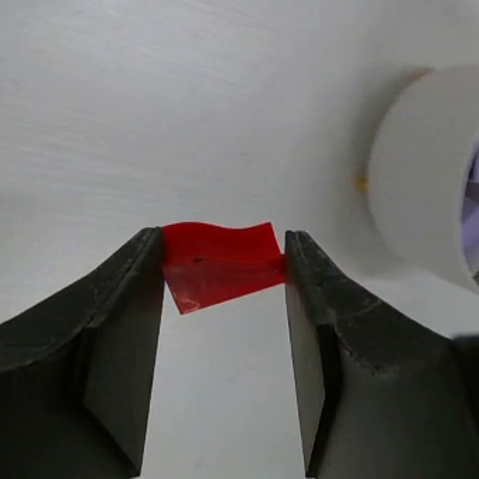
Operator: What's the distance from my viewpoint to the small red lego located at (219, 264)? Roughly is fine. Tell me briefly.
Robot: About 6 in.
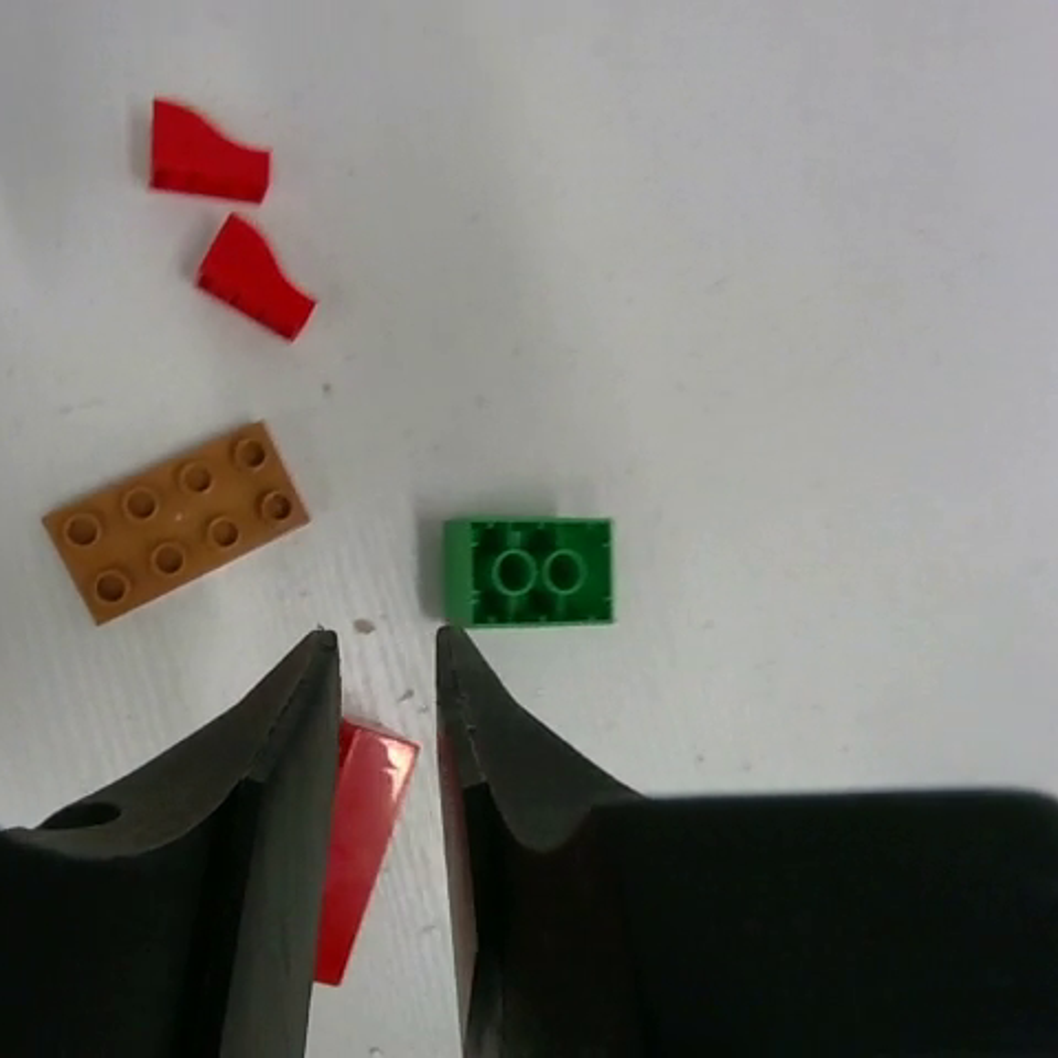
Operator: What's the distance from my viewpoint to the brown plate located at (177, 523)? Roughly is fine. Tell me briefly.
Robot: About 9 in.
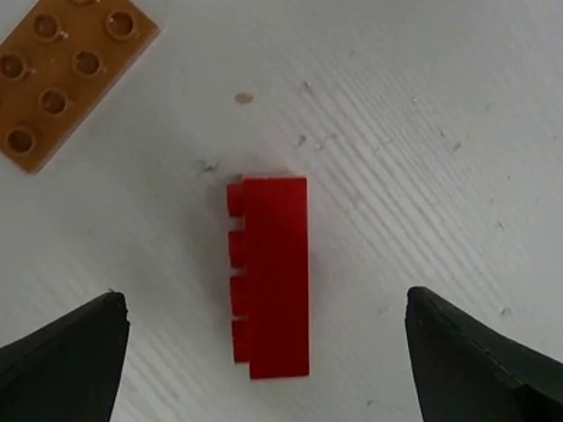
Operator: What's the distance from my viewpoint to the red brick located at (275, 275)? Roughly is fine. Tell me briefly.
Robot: About 7 in.
